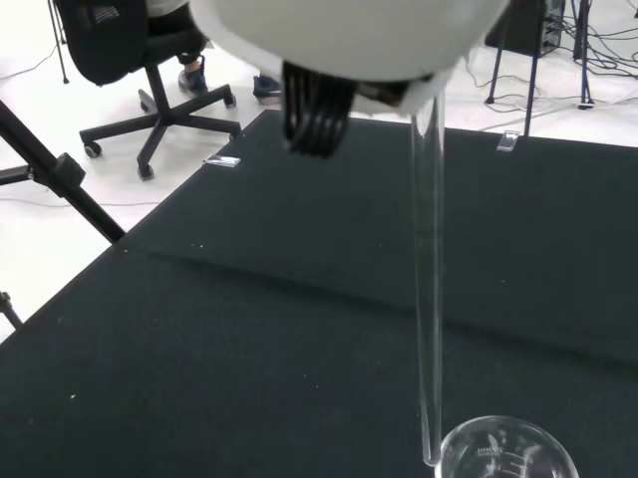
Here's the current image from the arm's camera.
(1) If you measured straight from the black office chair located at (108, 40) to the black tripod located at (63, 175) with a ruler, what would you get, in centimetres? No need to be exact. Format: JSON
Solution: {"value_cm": 142}
